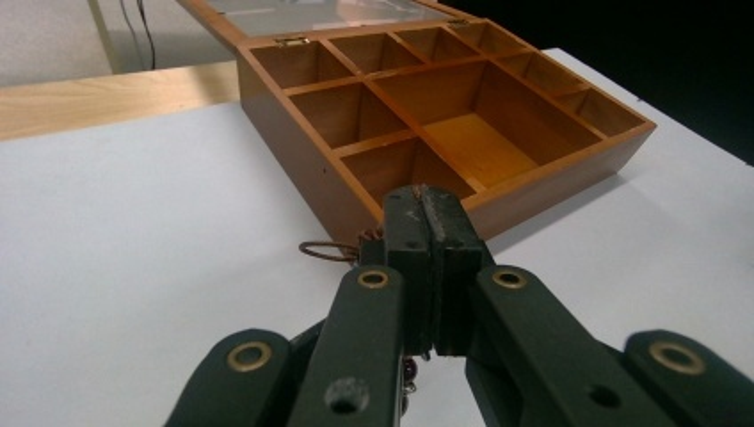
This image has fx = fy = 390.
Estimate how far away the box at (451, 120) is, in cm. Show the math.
Actual span ~ 30.6 cm
Opposite edges: (253, 120), (649, 120)
Apparent span = 649 - 253 = 396 px
Distance from the camera = focal length * actual span / apparent span = 390 * 30.6 / 396 = 30.1 cm
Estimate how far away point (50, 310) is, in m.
0.181
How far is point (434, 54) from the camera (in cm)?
37.2
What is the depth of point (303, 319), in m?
0.198
